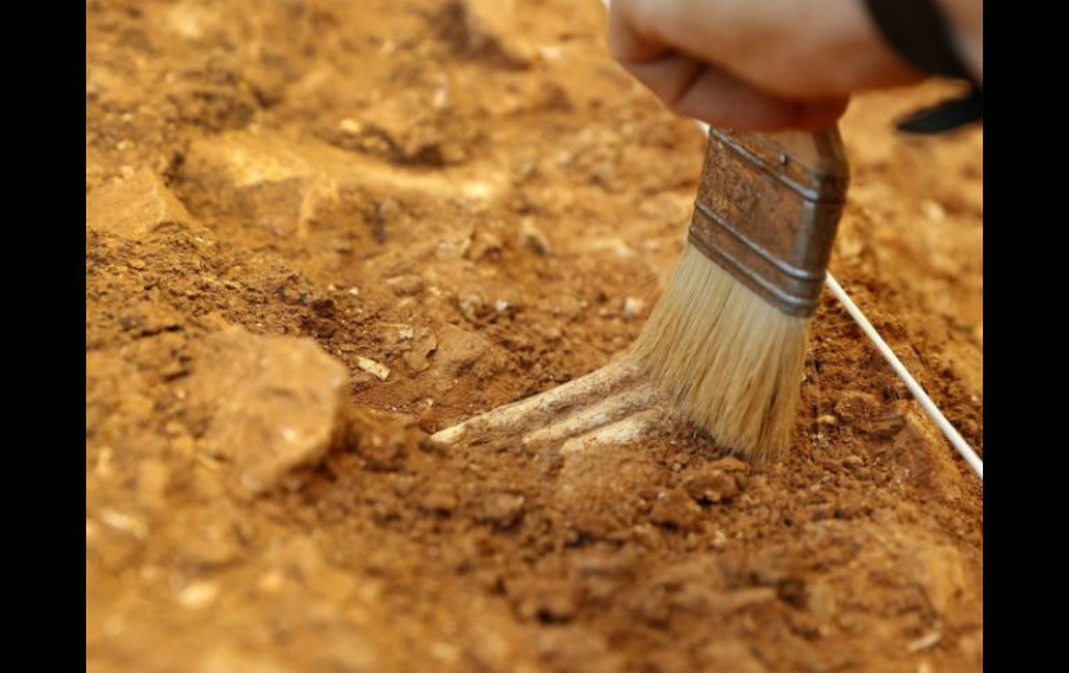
Prompt: Find the depth of the bone embedded in soil at column 575, row 411. A rough figure will do.
Response: ~0.53 m

Prompt: camera to point column 271, row 379 distance pls
A rough figure will do.
Response: ~0.45 m

Prompt: Distance of the bone embedded in soil at column 575, row 411 relative to the small rock at column 267, row 403? A rough figure will do.
Response: ~0.13 m

Prompt: Let me know the depth of the metal ferrule. A rough figure will do.
Response: ~0.49 m

Prompt: What's the camera depth reading for the small rock at column 267, row 403? A rough figure will do.
Response: ~0.45 m

Prompt: Let me know the depth of point column 854, row 9. A rough figure will do.
Response: ~0.42 m

Prompt: In this image, is the white cord at column 908, row 379 over 0.3 m away from the camera? (Y/N)
Response: Y

Prompt: What's the 3D distance the metal ferrule at column 772, row 211 to the brush bristles at column 726, row 357? A rough figure will do.
Response: ~0.05 m

